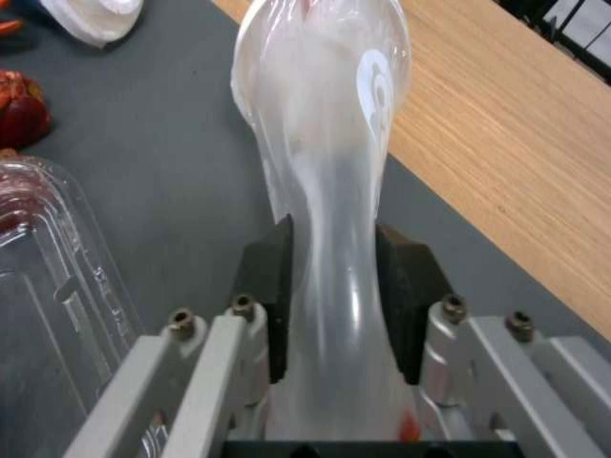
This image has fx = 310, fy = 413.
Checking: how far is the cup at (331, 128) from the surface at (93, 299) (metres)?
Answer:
0.113 m
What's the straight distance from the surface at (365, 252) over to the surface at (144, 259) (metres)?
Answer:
0.102 m
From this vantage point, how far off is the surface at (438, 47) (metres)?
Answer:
0.263 m
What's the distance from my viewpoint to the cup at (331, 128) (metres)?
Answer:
0.125 m
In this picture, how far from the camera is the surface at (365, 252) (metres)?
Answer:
0.114 m
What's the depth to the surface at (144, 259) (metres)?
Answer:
0.145 m
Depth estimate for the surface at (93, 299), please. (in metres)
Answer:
0.129 m
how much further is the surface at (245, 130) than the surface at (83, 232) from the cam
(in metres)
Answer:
0.048 m
